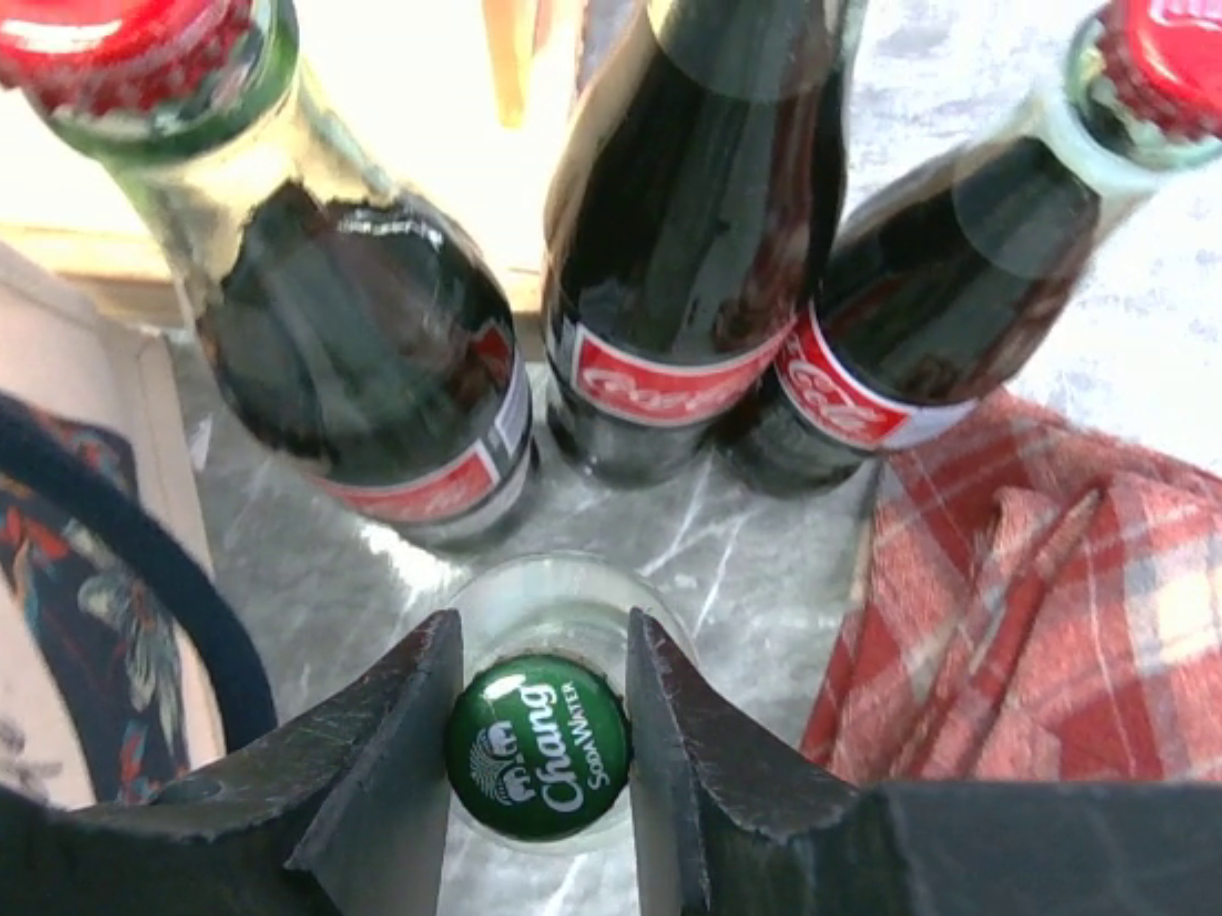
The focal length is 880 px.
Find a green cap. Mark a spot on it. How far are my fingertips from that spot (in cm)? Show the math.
Where the fingertips would meet: at (542, 636), depth ≈ 14.9 cm
Green cap: at (540, 737), depth ≈ 12.5 cm
Forward = object depth − fingertip depth = 12.5 − 14.9 = -2.4 cm
Right of the fingertips ≈ 0.0 cm
Down from the fingertips ≈ 1.2 cm
Distance = √(forward² + right² + down²) = √((-2.4)² + 0.0² + 1.2²) = 2.7 cm
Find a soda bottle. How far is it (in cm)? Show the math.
Pixel: (952, 271)
Edge pixels: (926, 165), (1066, 304)
Span in pixels = √((1066 − 926)² + (304 − 165)²) = 197 px
Real span ≈ 3.9 cm
Distance = focal length × real span ÷ span in pixels = 880 × 3.9 ÷ 197 = 17.4 cm
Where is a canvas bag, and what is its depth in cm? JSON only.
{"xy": [12, 659], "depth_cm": 17.9}
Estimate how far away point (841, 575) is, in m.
0.35
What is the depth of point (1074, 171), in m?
0.14
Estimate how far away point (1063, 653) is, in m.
0.31
